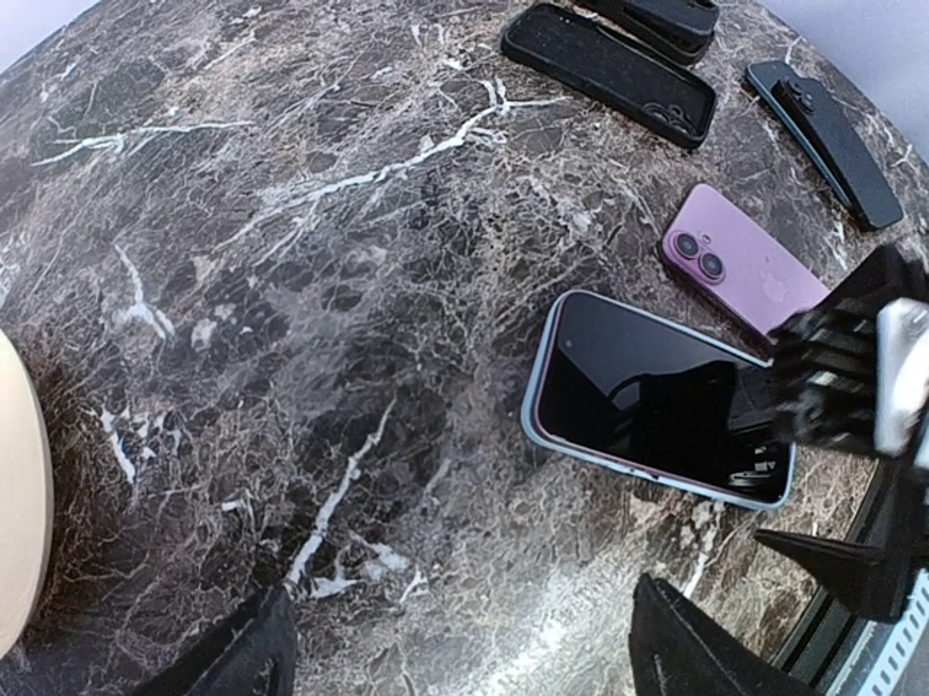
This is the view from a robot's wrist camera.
Input: Should the gripper move right or left so that it ends up farther from the purple phone?
Output: Left
Input: with the black case seen at [588, 57] stationary, does the gripper need to move left to line up with it? Yes or no?
Output: No
Input: The purple phone remains still. In the picture, must the black case seen at [588, 57] travel down or up to get to it?
Output: Down
